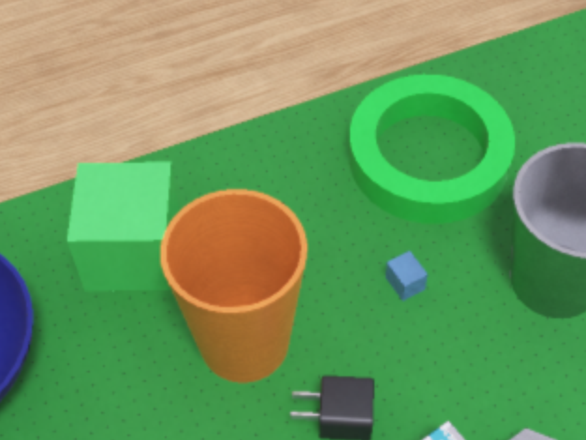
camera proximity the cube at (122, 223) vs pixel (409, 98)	the cube at (122, 223)
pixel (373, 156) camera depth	69.3 cm
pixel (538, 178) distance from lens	62.3 cm
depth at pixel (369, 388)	59.5 cm
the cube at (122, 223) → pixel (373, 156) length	17.5 cm
